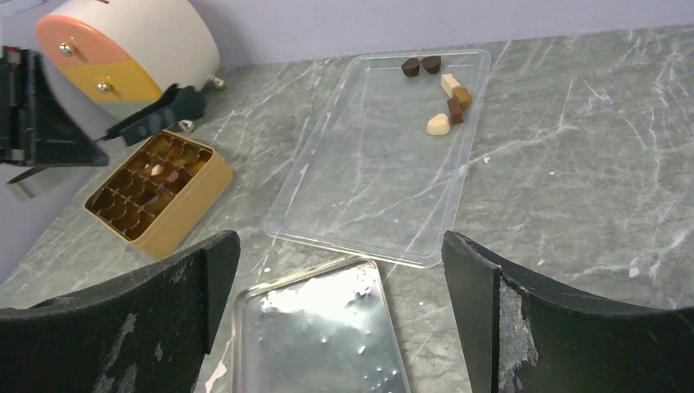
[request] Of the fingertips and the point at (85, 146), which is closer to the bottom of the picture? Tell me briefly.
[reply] The fingertips are nearer the bottom of the picture than the point at (85, 146).
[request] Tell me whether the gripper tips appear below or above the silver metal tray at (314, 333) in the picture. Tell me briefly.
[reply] In the picture, the gripper tips are above the silver metal tray at (314, 333).
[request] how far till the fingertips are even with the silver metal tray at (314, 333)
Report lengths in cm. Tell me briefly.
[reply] Estimated 5.3 centimetres.
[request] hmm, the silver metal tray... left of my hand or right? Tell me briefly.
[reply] Left, no doubt.
